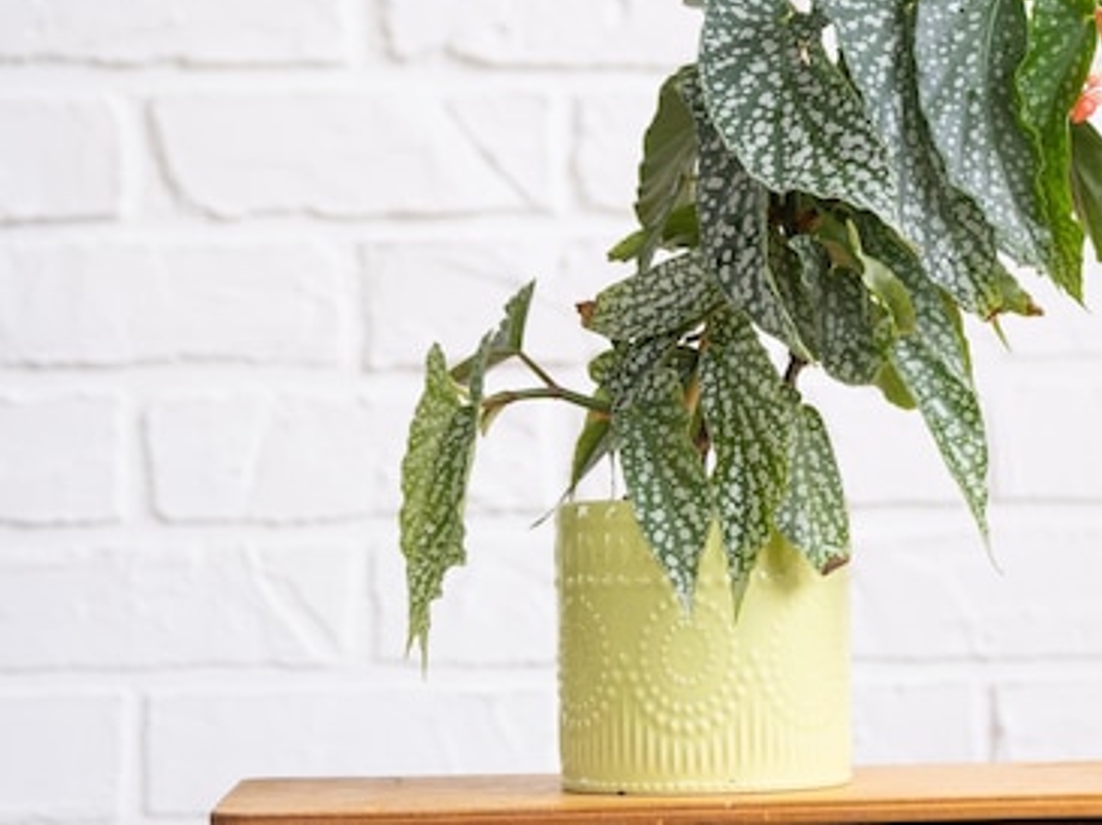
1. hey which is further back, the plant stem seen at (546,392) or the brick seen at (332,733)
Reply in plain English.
That would be the brick.
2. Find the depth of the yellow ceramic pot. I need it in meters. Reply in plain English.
Close to 1.72 m.
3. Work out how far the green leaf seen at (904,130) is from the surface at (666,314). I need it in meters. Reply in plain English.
Approximately 0.14 m.
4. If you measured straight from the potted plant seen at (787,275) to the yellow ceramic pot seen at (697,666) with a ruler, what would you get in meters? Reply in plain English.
I get 0.17 m.
